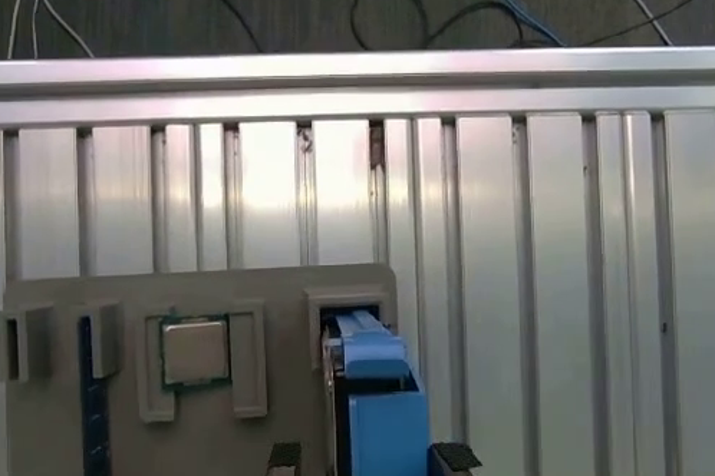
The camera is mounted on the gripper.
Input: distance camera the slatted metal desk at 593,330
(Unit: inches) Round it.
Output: roughly 13 inches
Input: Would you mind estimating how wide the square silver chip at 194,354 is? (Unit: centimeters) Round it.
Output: roughly 3 centimeters
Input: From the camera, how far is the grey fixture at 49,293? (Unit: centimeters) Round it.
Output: roughly 30 centimeters
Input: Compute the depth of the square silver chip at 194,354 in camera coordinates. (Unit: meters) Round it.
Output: roughly 0.29 meters
